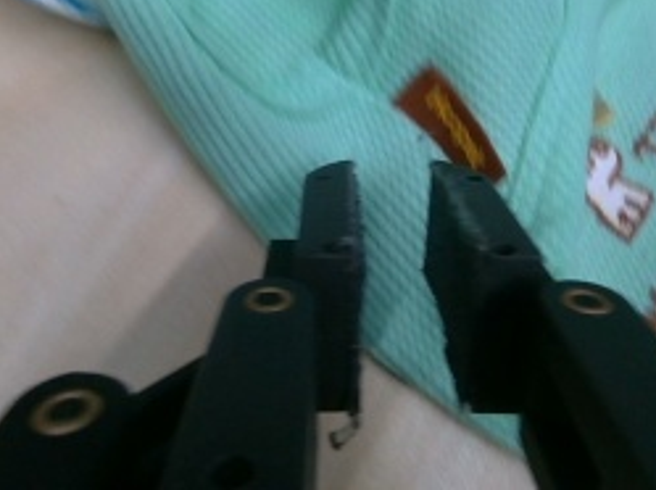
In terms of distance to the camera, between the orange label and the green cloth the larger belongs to the green cloth.
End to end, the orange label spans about 27 mm.
